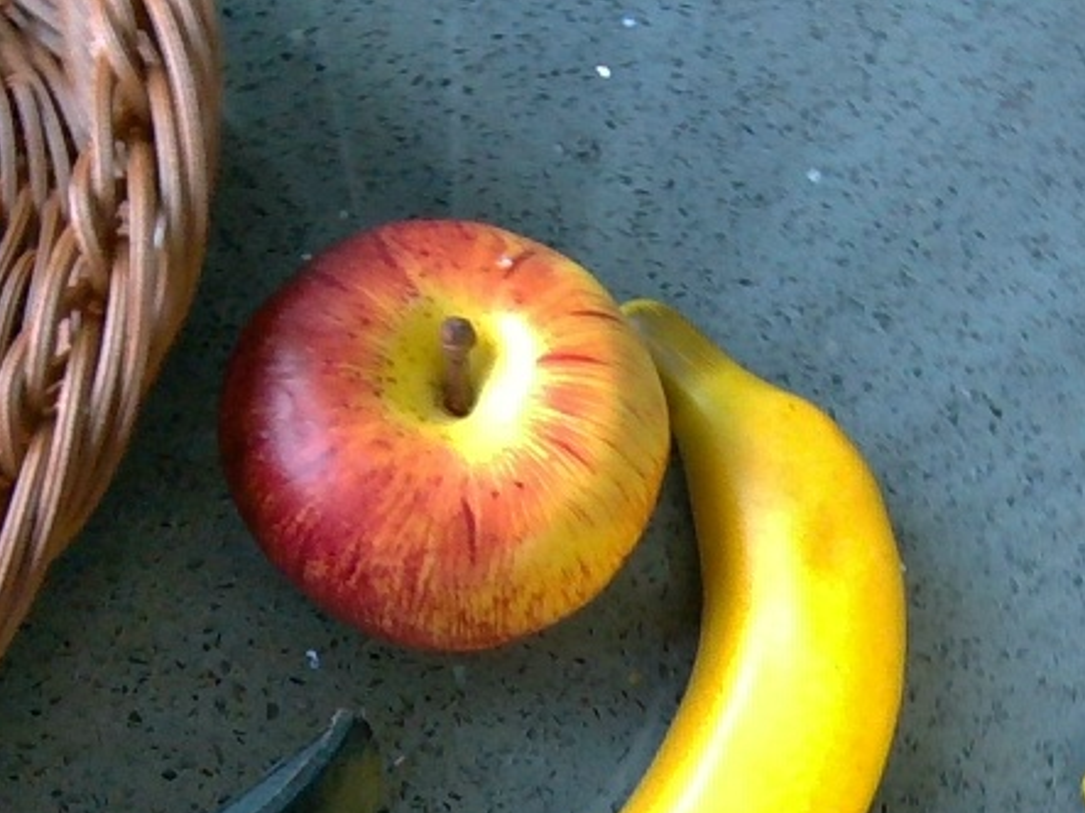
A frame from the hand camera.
> From the camera's view, the glossy yellow banana seen at (802,655) is on which side of the red apple seen at (446,434): left or right?
right
> Sliding the glossy yellow banana seen at (802,655) straight sideways out of the frame, which way is the longer trip, left or right?
left
> A scan reads the image's pixels row by row starting from the bottom. Which does it reach first, the glossy yellow banana seen at (802,655) or the red apple seen at (446,434)?
the glossy yellow banana
